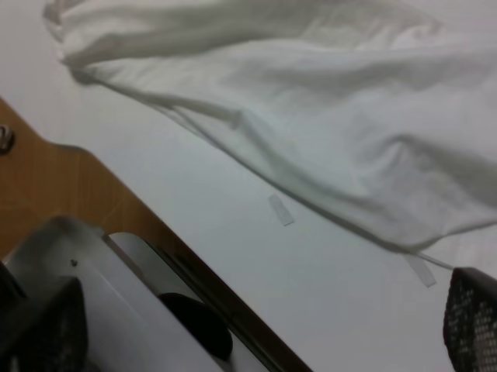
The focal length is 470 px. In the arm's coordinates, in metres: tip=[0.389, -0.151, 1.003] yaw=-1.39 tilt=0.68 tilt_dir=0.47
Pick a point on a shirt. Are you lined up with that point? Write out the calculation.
Shirt: pixel (326, 101)
Where the gripper would land, going straight down: (330, 311)
Offset right in the image: about 0.007 m
Offset up in the image: about 0.181 m
Image right, in the arm's axes = (cos(yaw), sin(yaw)) = (cos(-1.39), sin(-1.39)) = (0.180, -0.984)
Image up, in the arm's axes = (-sin(yaw), cos(yaw)) = (0.984, 0.180)
Move = offset right * image right + offset up * image up = 0.007 * (0.180, -0.984) + 0.181 * (0.984, 0.180) = (0.179, 0.026) m
New position = tip + move = (0.389, -0.151) + (0.179, 0.026) = (0.568, -0.125) m
Length of the move = sqrt(0.179^2 + 0.026^2) = 0.181 m
Lined up (within 0.02 m)? 0.181 >= 0.02, so no
